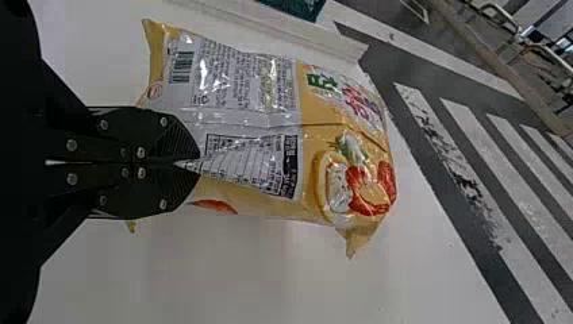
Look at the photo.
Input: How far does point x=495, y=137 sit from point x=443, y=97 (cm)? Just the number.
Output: 73.1
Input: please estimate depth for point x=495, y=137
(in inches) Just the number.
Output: 127.2
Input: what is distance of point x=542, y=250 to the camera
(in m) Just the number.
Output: 2.189
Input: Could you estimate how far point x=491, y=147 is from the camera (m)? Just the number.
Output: 2.974
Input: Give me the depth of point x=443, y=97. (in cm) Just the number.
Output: 319.7
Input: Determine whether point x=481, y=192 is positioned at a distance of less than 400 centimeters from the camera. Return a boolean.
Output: True
